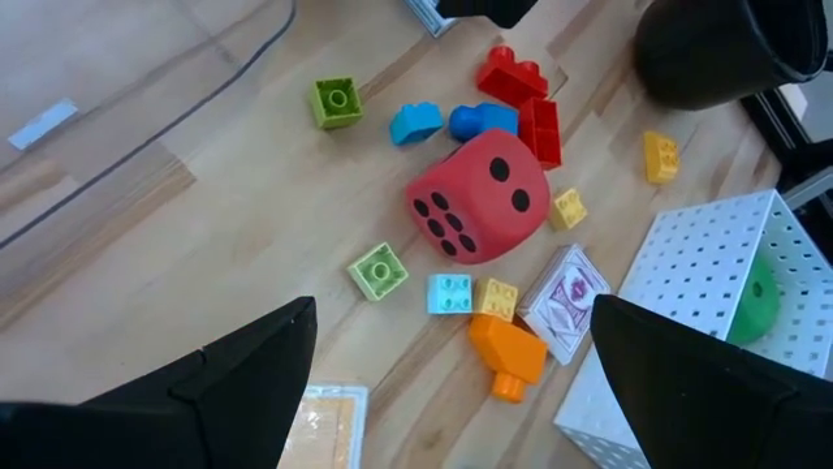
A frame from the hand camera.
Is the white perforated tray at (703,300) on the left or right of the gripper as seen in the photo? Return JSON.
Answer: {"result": "right"}
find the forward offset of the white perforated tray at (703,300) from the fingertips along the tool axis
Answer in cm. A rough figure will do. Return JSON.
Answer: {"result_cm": 23}
